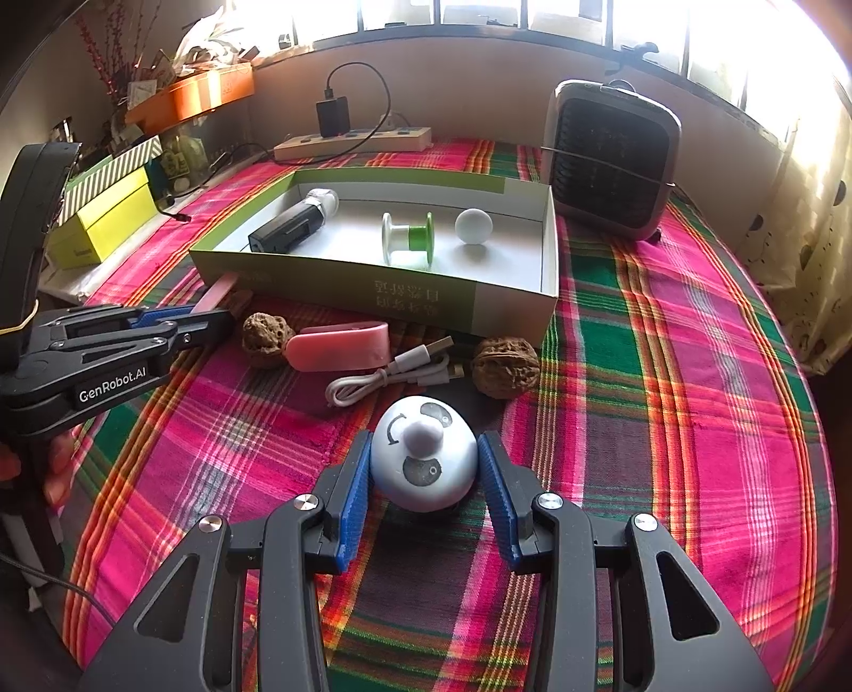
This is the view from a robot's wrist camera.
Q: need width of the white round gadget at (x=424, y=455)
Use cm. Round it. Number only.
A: 4
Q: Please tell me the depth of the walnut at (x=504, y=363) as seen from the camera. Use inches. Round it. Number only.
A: 5
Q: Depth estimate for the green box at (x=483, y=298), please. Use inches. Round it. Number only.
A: 6
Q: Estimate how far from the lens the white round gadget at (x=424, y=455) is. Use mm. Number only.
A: 102
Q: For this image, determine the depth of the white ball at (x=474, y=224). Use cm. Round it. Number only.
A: 21
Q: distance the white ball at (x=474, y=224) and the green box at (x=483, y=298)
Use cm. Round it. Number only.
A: 9
